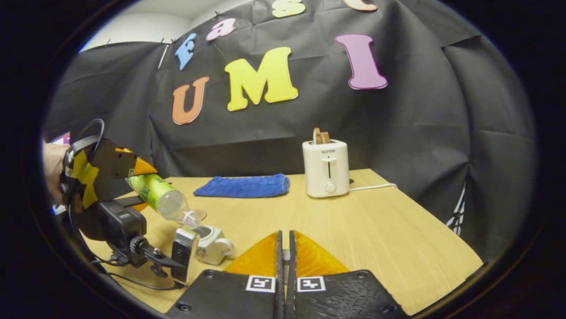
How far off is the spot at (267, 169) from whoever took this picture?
733 mm

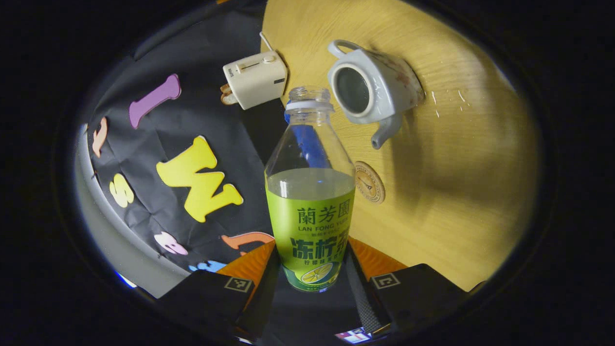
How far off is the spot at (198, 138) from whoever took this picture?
477 mm

